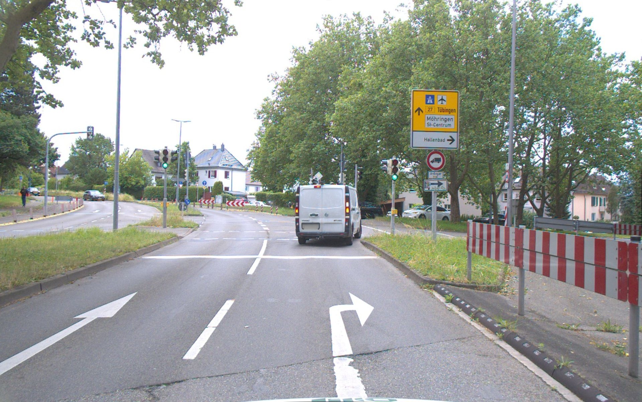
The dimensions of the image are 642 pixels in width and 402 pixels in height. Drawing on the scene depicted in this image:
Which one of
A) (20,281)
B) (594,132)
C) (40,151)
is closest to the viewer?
(20,281)

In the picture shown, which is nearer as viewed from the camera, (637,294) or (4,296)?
(637,294)

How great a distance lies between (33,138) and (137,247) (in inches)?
1458

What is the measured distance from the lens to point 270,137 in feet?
198

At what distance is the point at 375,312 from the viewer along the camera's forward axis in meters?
7.52

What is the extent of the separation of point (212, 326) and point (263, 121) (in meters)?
62.0

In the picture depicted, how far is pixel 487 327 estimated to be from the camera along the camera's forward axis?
6.62 metres

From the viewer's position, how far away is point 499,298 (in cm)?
851

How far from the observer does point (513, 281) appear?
11254 mm

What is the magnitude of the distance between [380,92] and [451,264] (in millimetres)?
25992

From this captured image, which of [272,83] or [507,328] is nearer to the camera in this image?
[507,328]

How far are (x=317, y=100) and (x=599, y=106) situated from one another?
2521 centimetres

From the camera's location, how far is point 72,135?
3829 centimetres

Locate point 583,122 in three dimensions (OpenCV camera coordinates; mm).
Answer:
(17867, -4990, 37497)

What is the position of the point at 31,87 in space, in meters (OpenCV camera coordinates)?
(-6.10, -2.17, 11.18)

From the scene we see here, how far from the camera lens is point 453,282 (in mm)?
9476

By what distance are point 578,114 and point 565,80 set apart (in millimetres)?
2809

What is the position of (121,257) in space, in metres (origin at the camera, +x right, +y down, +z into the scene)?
(-4.95, 1.37, 13.07)

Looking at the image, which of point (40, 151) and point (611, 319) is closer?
point (611, 319)

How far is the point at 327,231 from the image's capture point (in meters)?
17.3

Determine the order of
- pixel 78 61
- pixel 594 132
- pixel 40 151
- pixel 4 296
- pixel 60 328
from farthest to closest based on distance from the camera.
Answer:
pixel 40 151, pixel 594 132, pixel 78 61, pixel 4 296, pixel 60 328

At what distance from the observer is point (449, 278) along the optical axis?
9.65m

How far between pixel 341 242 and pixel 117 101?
9.52 metres
